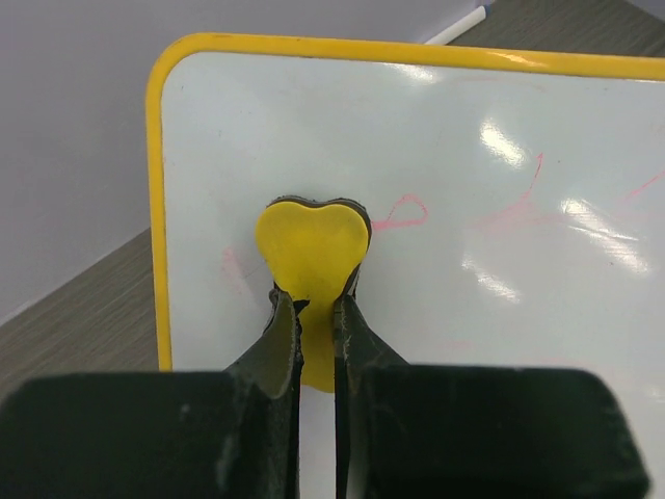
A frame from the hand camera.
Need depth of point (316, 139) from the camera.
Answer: 141 mm
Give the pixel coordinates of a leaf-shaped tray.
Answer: There isn't a leaf-shaped tray in this view.
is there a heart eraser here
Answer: yep
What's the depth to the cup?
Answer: I'd need a view that shows the cup, and this one doesn't.
